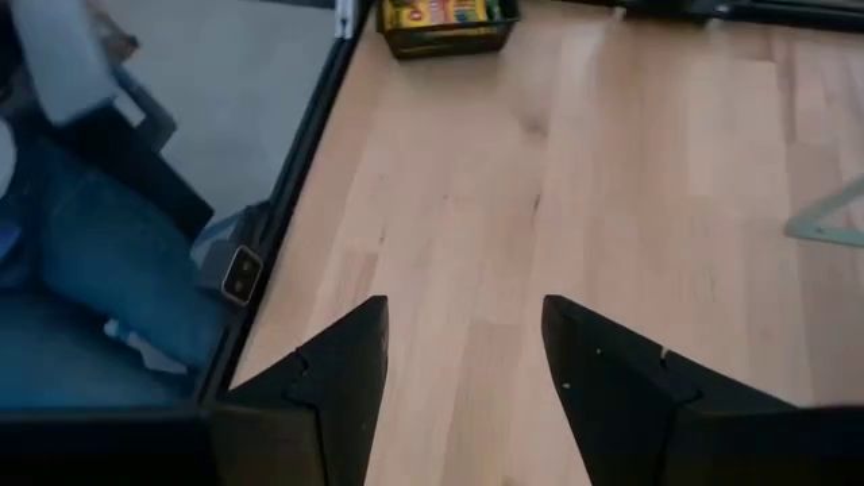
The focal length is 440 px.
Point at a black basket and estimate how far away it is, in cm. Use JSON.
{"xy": [451, 39], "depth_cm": 48.1}
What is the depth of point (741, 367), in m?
0.361
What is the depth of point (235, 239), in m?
0.370
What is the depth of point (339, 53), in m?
0.517
